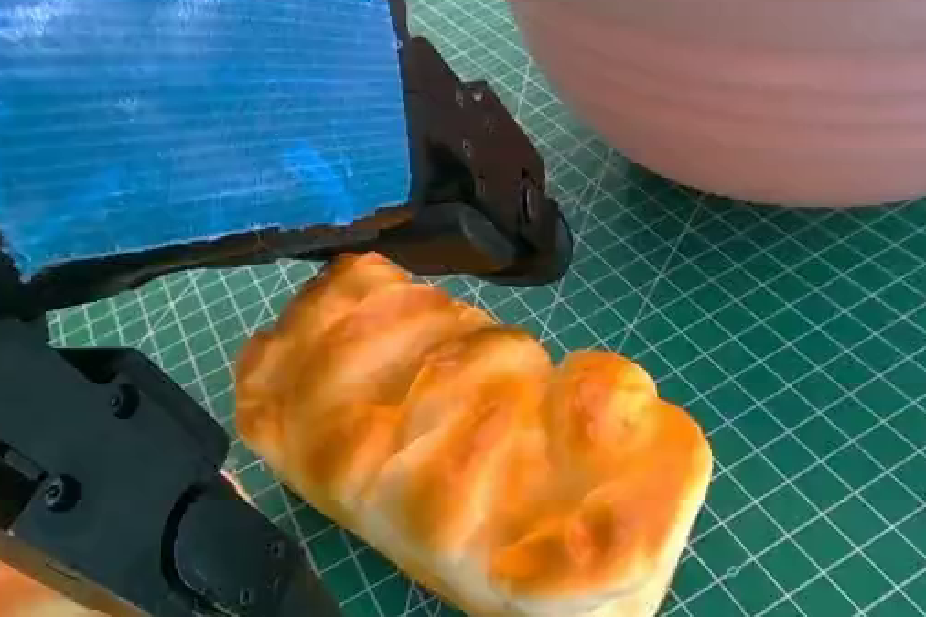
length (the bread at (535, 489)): 0.103 m.
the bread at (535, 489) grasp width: 0.056 m.
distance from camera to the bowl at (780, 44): 0.138 m.
